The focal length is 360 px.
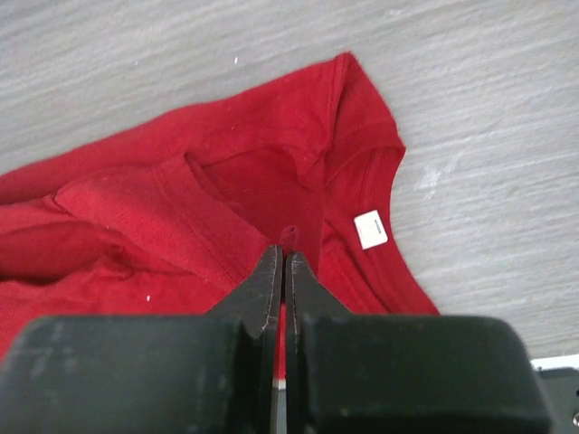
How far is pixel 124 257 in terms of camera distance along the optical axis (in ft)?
1.054

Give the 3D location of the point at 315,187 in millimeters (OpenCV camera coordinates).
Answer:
(19, -23, 284)

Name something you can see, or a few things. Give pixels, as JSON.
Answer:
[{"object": "shirt", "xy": [288, 237]}]

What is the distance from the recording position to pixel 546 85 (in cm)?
25.9

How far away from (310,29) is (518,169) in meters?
0.196

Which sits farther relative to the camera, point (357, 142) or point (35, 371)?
point (357, 142)

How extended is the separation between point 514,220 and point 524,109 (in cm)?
8.3

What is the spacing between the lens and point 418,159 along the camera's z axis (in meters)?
0.278

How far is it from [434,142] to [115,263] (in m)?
0.291

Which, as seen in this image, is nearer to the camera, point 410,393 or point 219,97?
point 410,393

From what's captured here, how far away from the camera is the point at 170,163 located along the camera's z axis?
30.3 cm

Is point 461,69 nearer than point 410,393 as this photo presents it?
No

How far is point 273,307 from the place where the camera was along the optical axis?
85mm

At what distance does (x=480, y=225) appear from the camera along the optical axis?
0.900 feet

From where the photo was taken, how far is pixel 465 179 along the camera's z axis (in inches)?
10.77

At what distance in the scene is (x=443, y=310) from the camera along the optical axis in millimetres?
287

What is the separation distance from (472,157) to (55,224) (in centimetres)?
36.9

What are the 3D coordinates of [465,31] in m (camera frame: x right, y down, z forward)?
(0.132, -0.140, 0.265)
